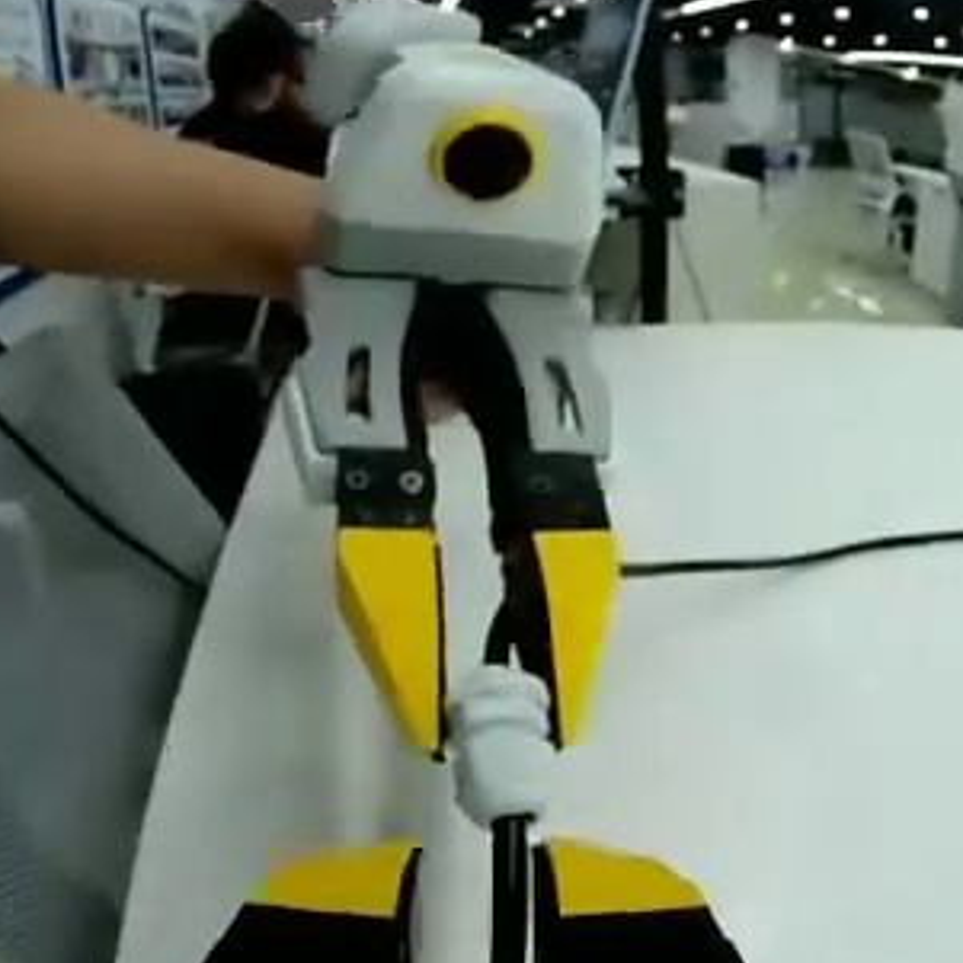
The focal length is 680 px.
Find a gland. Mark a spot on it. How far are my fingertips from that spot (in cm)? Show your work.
Where the fingertips would meet: pixel (465, 825), depth ~ 12.5 cm
Gland: pixel (497, 737), depth ~ 12.4 cm
Forward = object depth - fingertip depth = 12.4 - 12.5 = -0.1 cm
Right of the fingertips ~ 0.6 cm
Down from the fingertips ~ -2.0 cm
Total distance = sqrt(forward**2 + right**2 + down**2) = sqrt((-0.1)**2 + 0.6**2 + (-2.0)**2) = 2.1 cm
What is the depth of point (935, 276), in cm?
280.6
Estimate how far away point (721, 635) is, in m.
0.297
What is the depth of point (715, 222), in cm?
167.6
